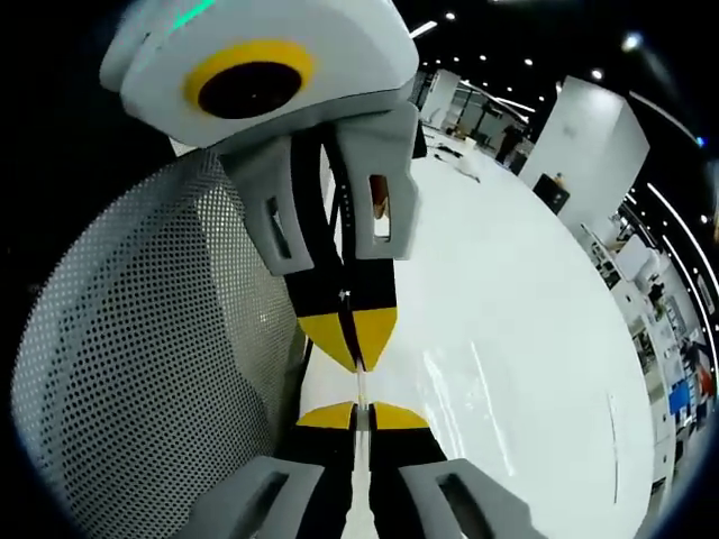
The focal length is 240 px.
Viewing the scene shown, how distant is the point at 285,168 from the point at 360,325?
0.077 m

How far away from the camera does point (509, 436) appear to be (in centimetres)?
18.3

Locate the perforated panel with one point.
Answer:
[146,337]

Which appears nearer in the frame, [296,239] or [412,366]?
[296,239]

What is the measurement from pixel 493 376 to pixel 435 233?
0.827ft

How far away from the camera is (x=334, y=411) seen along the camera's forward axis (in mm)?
92

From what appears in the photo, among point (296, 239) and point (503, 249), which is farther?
point (503, 249)

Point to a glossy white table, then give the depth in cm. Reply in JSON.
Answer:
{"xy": [506, 337], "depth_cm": 27.3}

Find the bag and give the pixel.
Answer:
(360, 382)

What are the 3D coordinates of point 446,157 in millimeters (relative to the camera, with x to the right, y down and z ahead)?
(342, -514, 798)

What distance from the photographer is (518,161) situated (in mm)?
2316

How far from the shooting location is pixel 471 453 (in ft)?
0.549

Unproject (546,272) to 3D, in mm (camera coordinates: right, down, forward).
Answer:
(444, -35, 439)

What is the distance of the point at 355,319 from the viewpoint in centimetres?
11.1

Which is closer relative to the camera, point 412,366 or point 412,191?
point 412,191

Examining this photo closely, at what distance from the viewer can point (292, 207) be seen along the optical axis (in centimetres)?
9.0

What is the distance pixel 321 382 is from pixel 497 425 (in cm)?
19.0

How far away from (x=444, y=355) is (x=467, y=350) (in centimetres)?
3.5

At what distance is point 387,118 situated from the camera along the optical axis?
0.222 ft

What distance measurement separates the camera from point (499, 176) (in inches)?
38.08
